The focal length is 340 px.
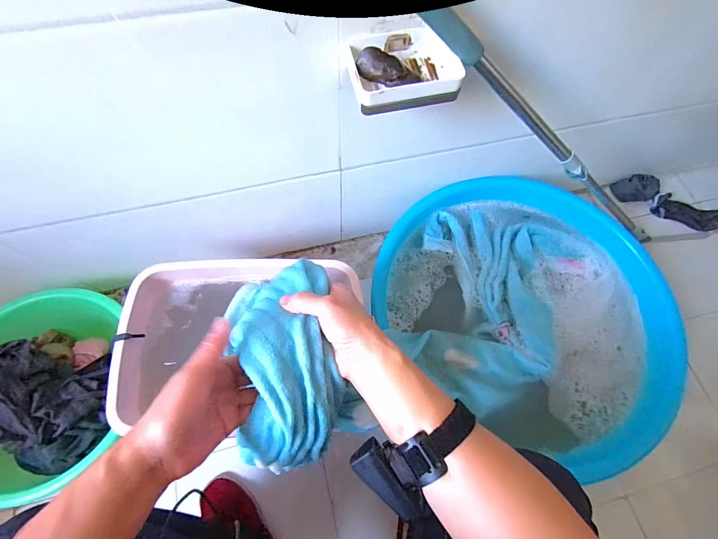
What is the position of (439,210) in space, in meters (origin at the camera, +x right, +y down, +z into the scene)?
(0.188, -0.138, 0.801)

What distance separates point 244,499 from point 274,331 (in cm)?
49.3

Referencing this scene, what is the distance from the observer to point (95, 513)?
235 mm

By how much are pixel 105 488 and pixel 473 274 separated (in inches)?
26.86

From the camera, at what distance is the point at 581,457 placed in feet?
2.010

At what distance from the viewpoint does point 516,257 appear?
773 millimetres

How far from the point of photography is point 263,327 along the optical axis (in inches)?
13.09

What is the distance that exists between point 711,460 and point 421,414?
3.066ft

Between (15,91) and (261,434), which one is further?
(15,91)

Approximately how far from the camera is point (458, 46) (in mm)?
419

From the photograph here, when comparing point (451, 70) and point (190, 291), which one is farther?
point (190, 291)

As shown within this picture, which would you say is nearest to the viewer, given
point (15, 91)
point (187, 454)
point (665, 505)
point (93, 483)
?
point (93, 483)

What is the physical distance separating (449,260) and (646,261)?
40.3cm

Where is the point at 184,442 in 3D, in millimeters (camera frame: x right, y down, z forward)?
(-140, 139, 277)

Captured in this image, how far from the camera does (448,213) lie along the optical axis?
31.55 inches

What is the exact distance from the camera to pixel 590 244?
780 millimetres

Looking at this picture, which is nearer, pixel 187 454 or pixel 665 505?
pixel 187 454

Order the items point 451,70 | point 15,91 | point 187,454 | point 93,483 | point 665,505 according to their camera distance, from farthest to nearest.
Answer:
point 665,505
point 15,91
point 451,70
point 187,454
point 93,483

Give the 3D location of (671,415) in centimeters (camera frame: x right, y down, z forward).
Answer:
(55.5, 25.9, 61.3)

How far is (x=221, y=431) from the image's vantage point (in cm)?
31.9

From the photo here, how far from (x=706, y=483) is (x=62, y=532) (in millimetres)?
1146

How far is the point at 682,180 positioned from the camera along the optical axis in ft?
3.285

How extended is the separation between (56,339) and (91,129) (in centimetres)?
45.3
